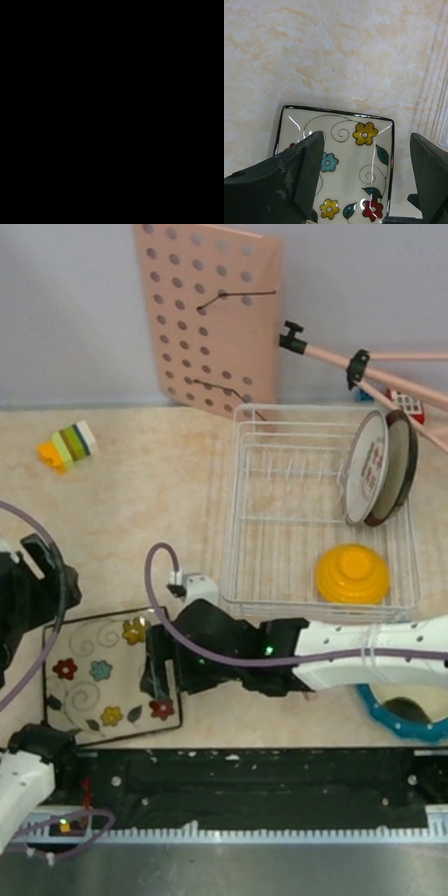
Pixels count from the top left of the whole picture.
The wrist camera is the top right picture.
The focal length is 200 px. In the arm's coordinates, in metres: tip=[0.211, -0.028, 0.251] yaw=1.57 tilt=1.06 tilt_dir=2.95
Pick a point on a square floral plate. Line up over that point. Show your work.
Square floral plate: pixel (351, 154)
Going straight down, the gripper lands at: (324, 142)
Error right in the picture ≈ 0.051 m
Error up in the picture ≈ -0.023 m
Picture right, in the arm's axes = (cos(yaw), sin(yaw)) = (cos(1.57), sin(1.57)) = (0.001, 1.000)
Picture up, in the arm's axes = (-sin(yaw), cos(yaw)) = (-1.000, 0.001)
Move = error right * picture right + error up * picture up = 0.051 * (0.001, 1.000) + (-0.023) * (-1.000, 0.001) = (0.023, 0.051) m
Goal = tip + move = (0.211, -0.028) + (0.023, 0.051) = (0.234, 0.023) m
Length of the move = sqrt(0.023^2 + 0.051^2) = 0.056 m
Lined up to begin with (within 0.02 m)? 0.056 >= 0.02, so no
